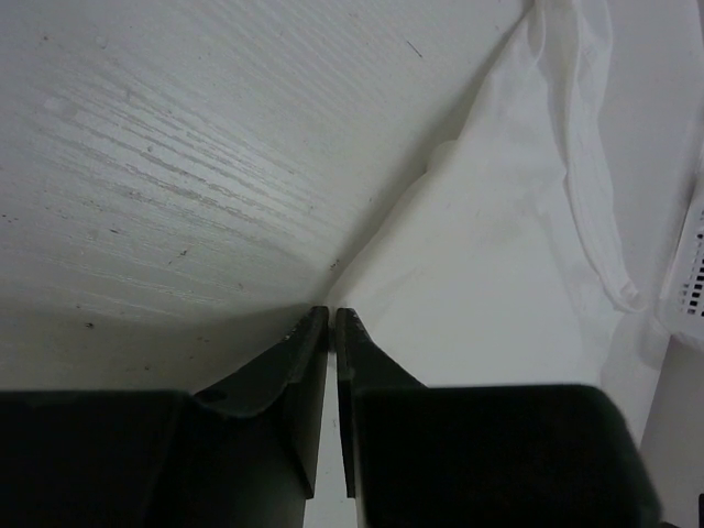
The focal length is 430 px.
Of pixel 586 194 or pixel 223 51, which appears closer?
pixel 223 51

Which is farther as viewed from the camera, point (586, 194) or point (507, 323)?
point (586, 194)

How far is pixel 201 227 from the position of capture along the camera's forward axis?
0.385ft

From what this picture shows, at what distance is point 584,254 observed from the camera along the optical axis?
31.6 cm

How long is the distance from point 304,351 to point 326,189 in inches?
2.42

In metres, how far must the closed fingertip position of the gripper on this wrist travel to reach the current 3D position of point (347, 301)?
0.012

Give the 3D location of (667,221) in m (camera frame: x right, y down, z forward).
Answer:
(0.369, -0.055, 0.484)

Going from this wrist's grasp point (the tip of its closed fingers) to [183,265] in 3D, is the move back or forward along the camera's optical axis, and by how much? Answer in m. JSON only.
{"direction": "back", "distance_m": 0.034}

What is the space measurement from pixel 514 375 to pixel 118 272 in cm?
24.1

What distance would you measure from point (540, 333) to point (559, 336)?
0.111 ft

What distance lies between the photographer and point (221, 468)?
50mm

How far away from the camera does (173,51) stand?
104 millimetres

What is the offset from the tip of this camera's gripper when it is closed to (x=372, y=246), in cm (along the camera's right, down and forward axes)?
(1.6, -2.5, 1.5)

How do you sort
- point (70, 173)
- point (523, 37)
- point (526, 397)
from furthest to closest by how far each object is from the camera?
point (523, 37), point (70, 173), point (526, 397)

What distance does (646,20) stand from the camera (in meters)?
0.319

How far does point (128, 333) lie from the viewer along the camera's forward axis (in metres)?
0.109

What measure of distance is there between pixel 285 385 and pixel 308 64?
0.098 metres

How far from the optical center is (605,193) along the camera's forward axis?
0.320 m

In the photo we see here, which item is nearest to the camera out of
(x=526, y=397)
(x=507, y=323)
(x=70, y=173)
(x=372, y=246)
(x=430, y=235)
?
(x=526, y=397)

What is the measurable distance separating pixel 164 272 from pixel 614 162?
13.62 inches

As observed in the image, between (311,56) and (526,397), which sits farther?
(311,56)

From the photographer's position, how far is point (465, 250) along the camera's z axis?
207mm

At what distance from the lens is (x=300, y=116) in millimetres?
132

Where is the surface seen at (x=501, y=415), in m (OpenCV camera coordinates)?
(0.012, 0.011, 0.032)

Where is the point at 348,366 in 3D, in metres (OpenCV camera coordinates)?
(0.001, 0.020, 0.091)

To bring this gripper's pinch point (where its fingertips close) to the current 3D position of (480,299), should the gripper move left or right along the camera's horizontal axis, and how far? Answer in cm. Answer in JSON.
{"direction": "right", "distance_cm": 7.7}

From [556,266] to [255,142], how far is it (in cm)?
23.6
